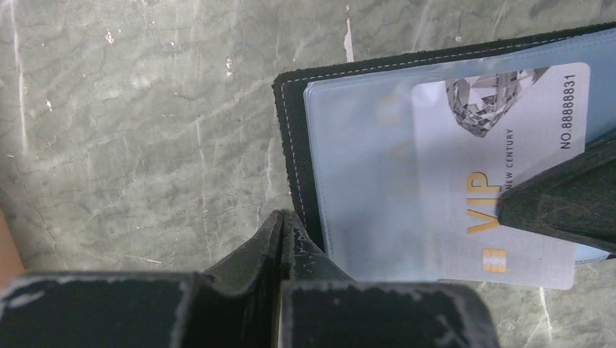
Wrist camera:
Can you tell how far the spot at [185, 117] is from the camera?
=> ~138 millimeters
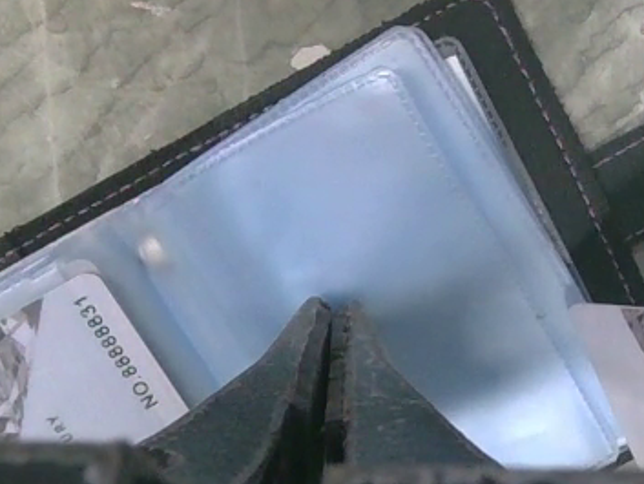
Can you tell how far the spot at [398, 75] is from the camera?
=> ~136 millimeters
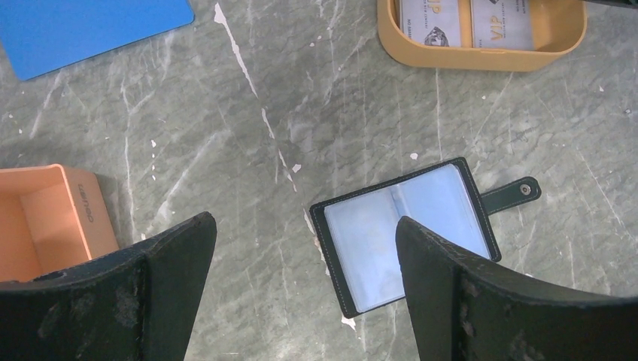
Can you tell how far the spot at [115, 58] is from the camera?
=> ~293 millimeters
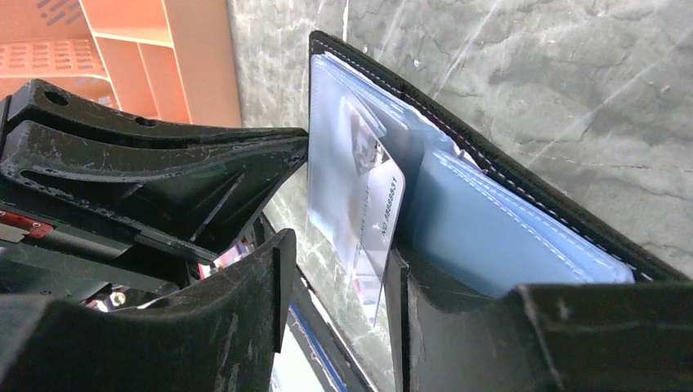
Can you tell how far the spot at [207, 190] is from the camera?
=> ~175 millimeters
